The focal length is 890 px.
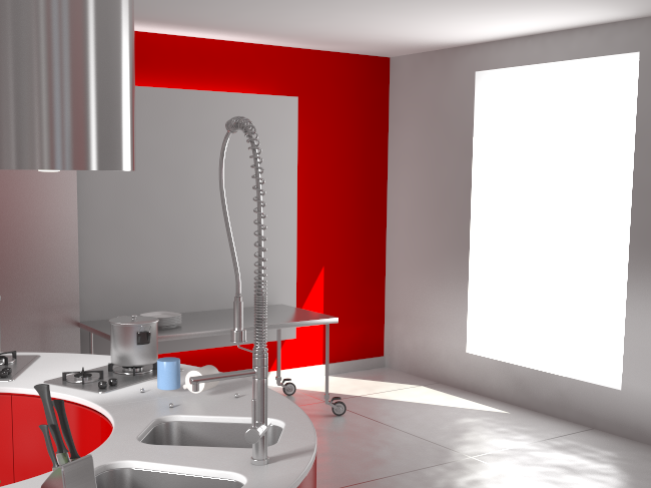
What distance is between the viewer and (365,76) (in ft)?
23.9

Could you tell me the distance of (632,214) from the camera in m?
5.54

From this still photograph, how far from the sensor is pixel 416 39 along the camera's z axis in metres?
6.41

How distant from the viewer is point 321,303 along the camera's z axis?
7.19m

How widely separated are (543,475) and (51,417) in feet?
12.0

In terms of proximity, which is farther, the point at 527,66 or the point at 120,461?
the point at 527,66

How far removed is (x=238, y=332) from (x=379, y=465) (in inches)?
112

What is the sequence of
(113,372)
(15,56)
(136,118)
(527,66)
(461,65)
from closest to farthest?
(15,56)
(113,372)
(136,118)
(527,66)
(461,65)

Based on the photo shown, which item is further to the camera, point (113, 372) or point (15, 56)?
point (113, 372)

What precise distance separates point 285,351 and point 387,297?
1066 millimetres

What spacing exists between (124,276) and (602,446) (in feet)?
10.6

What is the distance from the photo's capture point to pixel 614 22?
5.61 meters

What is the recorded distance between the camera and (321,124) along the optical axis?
23.2ft

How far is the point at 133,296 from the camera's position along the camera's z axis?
19.5ft

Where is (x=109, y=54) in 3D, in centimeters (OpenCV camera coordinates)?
(-76, -67, 316)

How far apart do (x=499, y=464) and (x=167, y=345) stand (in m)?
2.40

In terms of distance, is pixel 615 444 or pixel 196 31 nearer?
pixel 615 444

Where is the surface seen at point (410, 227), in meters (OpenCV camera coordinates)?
(0.69, -0.13, 7.27)

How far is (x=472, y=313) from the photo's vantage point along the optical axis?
678cm

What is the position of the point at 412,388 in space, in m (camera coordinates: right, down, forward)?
(0.67, 1.12, 6.85)

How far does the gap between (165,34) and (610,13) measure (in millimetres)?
2953

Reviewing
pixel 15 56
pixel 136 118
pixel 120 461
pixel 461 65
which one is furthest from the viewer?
pixel 461 65

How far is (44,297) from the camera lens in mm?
5519
